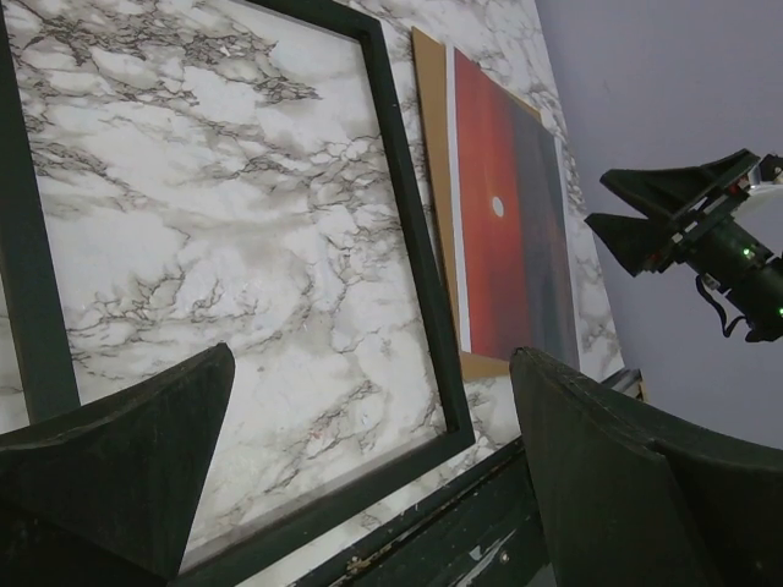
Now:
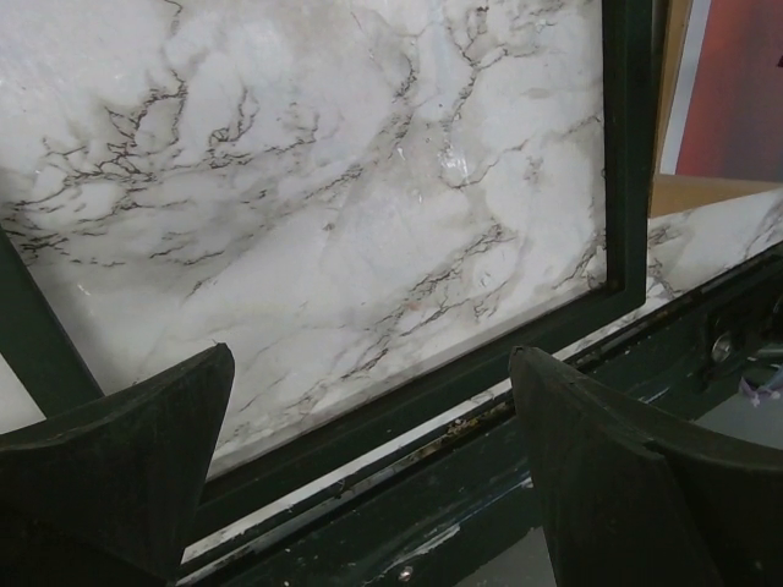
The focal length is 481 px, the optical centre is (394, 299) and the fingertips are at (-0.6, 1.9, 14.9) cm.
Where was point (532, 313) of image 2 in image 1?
[400, 451]
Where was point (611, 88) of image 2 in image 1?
[423, 302]
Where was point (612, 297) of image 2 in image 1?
[452, 434]
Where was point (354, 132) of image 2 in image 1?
[278, 312]
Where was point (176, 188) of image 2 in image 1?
[168, 332]
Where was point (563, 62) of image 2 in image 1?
[394, 287]
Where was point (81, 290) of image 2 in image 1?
[88, 394]
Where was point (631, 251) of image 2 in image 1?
[457, 399]
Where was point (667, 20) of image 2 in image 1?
[445, 270]
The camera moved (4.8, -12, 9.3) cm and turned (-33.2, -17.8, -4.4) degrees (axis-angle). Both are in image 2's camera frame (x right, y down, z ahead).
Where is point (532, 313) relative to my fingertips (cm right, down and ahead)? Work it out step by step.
Same point in image 1: (400, 451)
Lens distortion: small
With the camera's turn undone = (400, 451) rotated by (33.2, 17.8, 4.4) degrees = (557, 169)
Disparity in y = 169 - 313 = -144 px
Pixels from centre = 169 - 299 = -130 px
Depth = (focal length × move down - pixels from centre × move ahead) / disparity = (481 × (-12) - (-130) × 9.3) / (-144) = (-5772 - (-1209)) / (-144) = -4563 / (-144) = 31.7 cm
Right of the camera = (x - centre x) × depth / focal length = (532 - 394) × 31.7 / 481 = 9.1 cm
Down from the camera = (y - centre y) × depth / focal length = (313 - 299) × 31.7 / 481 = 0.9 cm
Offset = (right, down, depth) - fingertips = (9.1, 0.9, 31.7) - (-0.6, 1.9, 14.9) = (9.7, -1.0, 16.8) cm
If I closed now, would that point be between the fingertips? no
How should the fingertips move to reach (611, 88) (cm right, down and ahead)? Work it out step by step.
Same point in image 1: (423, 302)
Lens distortion: small
With the camera's turn undone = (423, 302) rotated by (33.2, 17.8, 4.4) degrees = (621, -17)
Disparity in y = -17 - 88 = -105 px
Pixels from centre = -17 - 299 = -316 px
Depth = (focal length × move down - pixels from centre × move ahead) / disparity = (481 × (-12) - (-316) × 9.3) / (-105) = (-5772 - (-2938.8)) / (-105) = -2833.2 / (-105) = 27.0 cm
Right of the camera ≈ 12.3 cm
Down from the camera ≈ -12.0 cm
Offset = (right, down, depth) - fingertips = (12.3, -12.0, 27.0) - (-0.6, 1.9, 14.9) = (12.9, -13.9, 12.1) cm
If I closed now, would that point be between the fingertips? no
